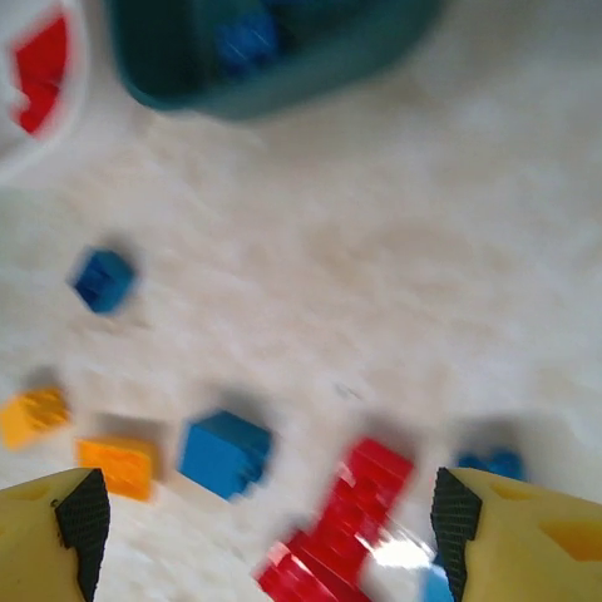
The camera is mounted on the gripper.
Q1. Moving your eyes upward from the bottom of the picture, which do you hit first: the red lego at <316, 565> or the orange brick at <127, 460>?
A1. The red lego.

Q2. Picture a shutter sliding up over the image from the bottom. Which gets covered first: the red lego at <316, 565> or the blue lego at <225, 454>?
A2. The red lego.

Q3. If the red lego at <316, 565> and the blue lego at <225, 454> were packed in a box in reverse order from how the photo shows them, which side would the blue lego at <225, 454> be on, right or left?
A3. Right.

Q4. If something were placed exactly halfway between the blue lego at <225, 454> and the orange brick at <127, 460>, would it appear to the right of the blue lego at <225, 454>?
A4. No.

